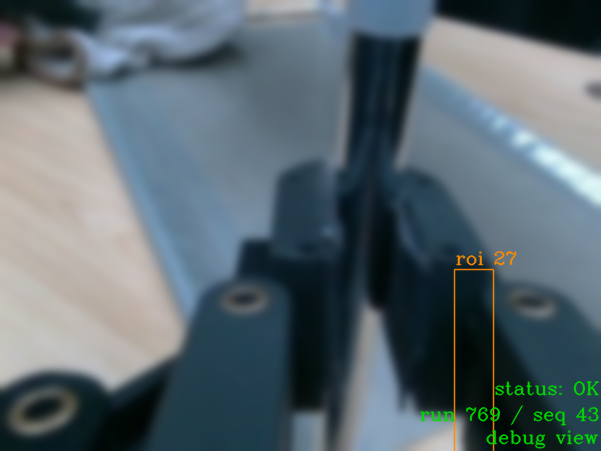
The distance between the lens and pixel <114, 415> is 2.6 inches.
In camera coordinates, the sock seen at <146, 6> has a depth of 17.5 inches.
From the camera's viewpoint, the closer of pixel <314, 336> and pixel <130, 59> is pixel <314, 336>.
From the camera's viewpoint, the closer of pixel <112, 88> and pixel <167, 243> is pixel <167, 243>.
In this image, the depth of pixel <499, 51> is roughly 21.1 inches.
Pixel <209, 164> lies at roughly 13.7 inches from the camera.
